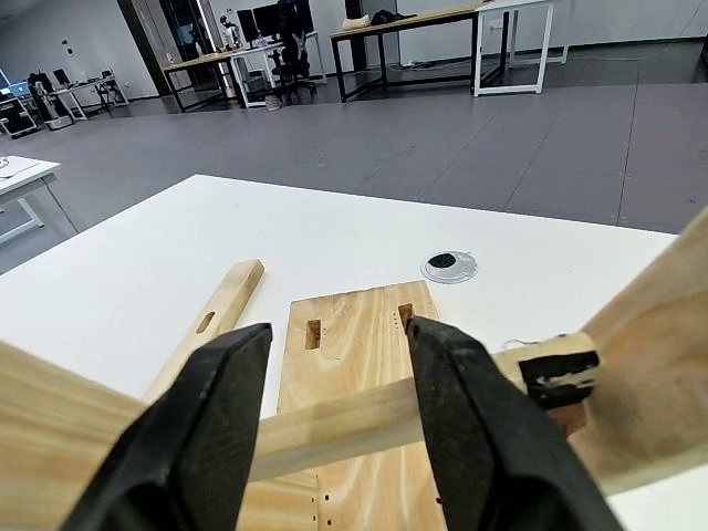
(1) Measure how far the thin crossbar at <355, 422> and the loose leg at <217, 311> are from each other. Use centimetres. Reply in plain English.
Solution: I'd say 27.6 cm.
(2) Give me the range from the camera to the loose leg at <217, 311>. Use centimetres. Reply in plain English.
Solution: It's about 33.7 cm away.
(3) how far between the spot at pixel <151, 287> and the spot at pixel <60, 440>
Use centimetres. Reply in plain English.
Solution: Roughly 37.1 cm.
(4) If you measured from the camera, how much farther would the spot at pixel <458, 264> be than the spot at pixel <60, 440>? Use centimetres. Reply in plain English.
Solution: I'd say 23.7 cm.
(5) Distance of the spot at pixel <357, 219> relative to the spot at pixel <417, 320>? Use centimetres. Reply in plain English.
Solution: Around 35.6 cm.
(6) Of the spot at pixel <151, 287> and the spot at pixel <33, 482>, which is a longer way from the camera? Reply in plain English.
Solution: I think the spot at pixel <151, 287>.
